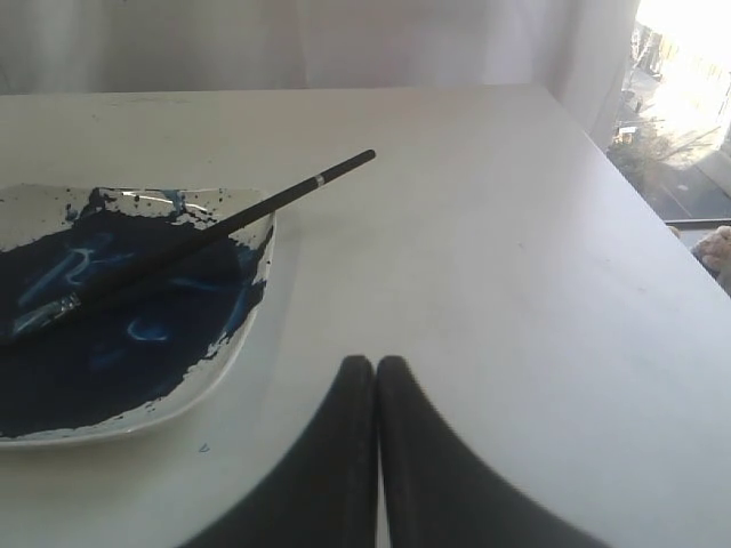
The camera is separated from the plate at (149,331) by 35.1 cm.
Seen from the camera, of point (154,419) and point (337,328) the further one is point (337,328).
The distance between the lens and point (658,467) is 28.0 cm.
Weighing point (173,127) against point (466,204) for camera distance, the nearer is point (466,204).
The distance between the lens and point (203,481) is 27.6 cm.
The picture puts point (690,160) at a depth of 205.0 cm.
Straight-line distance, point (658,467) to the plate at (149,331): 29.2 cm.
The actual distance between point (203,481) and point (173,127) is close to 43.6 cm.
